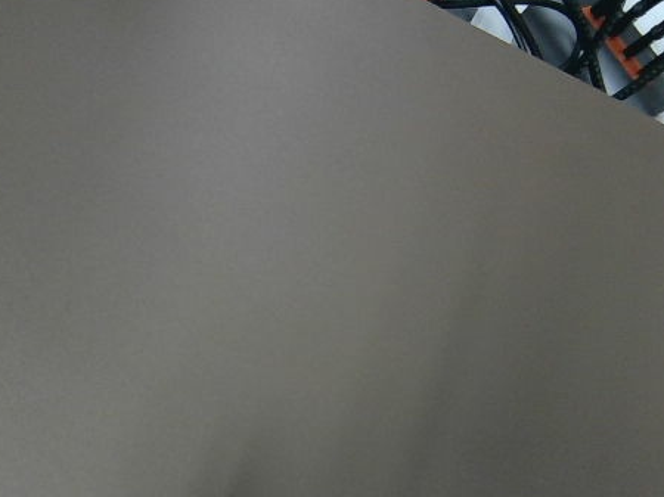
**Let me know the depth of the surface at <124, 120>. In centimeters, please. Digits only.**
26.8

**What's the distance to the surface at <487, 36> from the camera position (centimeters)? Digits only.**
33.2

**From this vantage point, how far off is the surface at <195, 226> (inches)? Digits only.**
10.2

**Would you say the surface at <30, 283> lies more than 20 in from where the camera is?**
Nope

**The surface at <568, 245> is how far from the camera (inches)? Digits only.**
12.1

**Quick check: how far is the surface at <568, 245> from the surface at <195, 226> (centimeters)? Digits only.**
16.2

